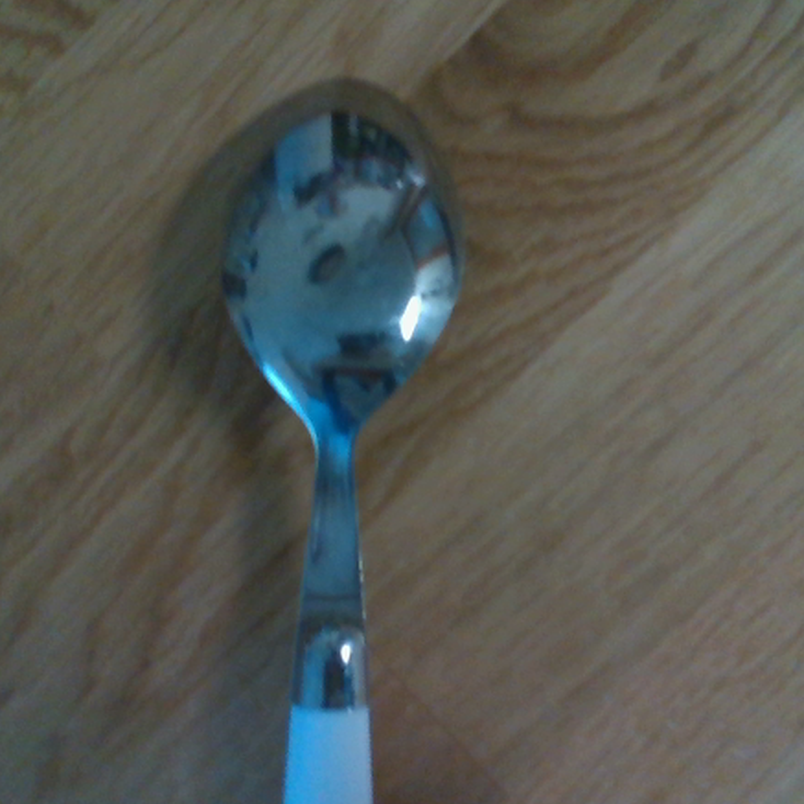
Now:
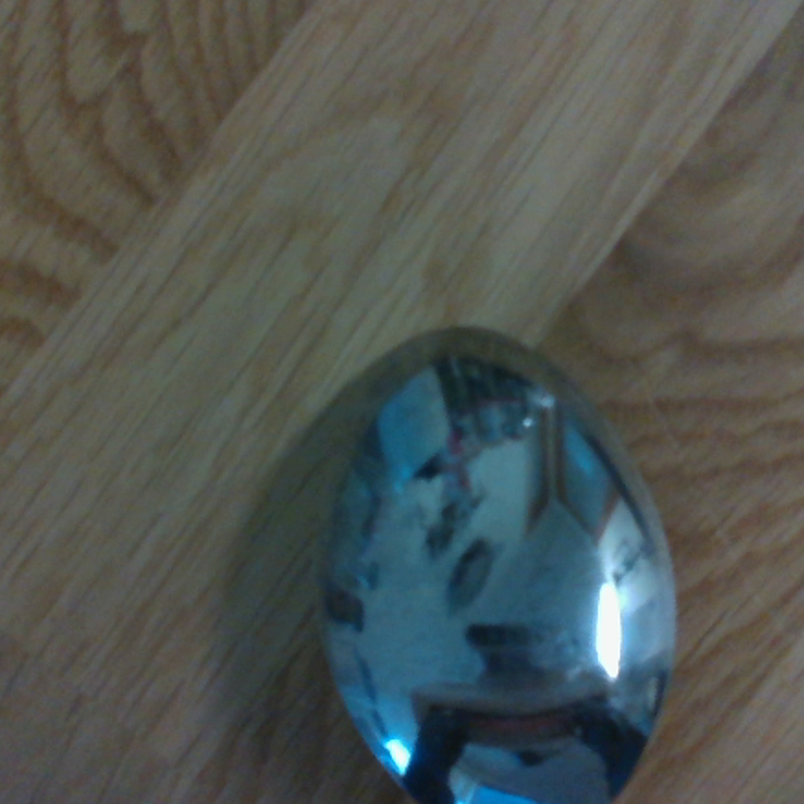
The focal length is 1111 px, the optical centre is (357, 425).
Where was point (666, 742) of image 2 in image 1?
[455, 397]
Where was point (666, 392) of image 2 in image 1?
[494, 148]
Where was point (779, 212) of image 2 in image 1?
[597, 26]
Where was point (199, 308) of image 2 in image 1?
[170, 44]
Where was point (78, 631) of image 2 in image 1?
[57, 258]
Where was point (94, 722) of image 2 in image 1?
[60, 321]
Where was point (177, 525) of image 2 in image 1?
[134, 195]
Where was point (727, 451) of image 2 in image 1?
[530, 196]
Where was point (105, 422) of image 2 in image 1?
[95, 116]
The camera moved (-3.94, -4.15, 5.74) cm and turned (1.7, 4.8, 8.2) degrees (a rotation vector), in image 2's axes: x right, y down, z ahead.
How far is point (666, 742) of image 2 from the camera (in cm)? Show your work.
Same point in image 1: (455, 397)
Lens distortion: small
Corrected for the turn = (455, 397) rotated by (-1.7, -4.8, -8.2) degrees = (359, 423)
Parallax in y = 423 - 742 = -319 px
Pixels from centre = 423 - 425 = -2 px
Depth = (focal length · move down - pixels from centre · move ahead) / parallax = (1111 · (-4.15) - (-2) · 5.74) / (-319) = (-4610.65 - (-11.48)) / (-319) = -4599.17 / (-319) = 14.4 cm
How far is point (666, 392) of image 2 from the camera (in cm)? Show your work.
Same point in image 1: (494, 148)
Lens distortion: small
Corrected for the turn = (494, 148) rotated by (-1.7, -4.8, -8.2) degrees = (362, 174)
Parallax in x = 362 - 666 = -304 px
Pixels from centre = 362 - 357 = 5 px
Depth = (focal length · move right - pixels from centre · move ahead) / parallax = (1111 · (-3.94) - 5 · 5.74) / (-304) = (-4377.34 - 28.7) / (-304) = -4406.04 / (-304) = 14.5 cm
